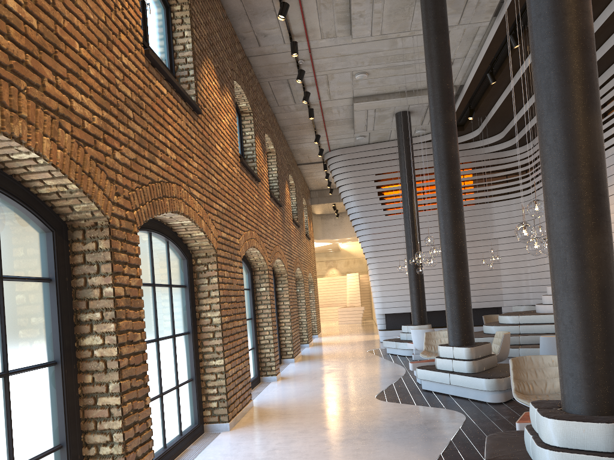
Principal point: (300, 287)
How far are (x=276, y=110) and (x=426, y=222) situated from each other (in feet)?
19.2

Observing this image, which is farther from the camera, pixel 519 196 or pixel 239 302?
pixel 519 196

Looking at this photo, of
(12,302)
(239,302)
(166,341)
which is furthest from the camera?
(239,302)

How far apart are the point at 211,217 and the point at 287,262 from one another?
22.7 ft

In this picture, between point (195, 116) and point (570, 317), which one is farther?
point (195, 116)

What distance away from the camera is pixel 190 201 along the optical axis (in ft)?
18.7

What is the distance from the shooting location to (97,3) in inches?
151

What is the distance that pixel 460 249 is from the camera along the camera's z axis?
7.65 m

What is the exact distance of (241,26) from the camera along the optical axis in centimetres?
876

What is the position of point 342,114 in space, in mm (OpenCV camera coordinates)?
(1040, -4369, 13334)

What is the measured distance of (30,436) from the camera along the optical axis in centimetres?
329

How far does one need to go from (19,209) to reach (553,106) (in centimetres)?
344

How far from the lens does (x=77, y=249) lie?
3783 millimetres

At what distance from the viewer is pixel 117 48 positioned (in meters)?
4.17

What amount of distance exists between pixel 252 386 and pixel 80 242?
20.2ft

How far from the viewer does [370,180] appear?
16.3 meters

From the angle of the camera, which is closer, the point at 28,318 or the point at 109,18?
the point at 28,318

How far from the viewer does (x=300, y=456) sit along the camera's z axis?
5.27m

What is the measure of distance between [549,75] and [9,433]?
396 centimetres

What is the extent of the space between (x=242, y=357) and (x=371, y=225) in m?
9.84

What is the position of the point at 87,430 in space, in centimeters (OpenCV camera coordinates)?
(-152, 102, 376)

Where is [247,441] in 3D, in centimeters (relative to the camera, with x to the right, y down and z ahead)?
(-60, 175, 597)

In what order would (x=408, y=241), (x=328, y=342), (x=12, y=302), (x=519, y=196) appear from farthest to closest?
(x=328, y=342) > (x=519, y=196) > (x=408, y=241) > (x=12, y=302)
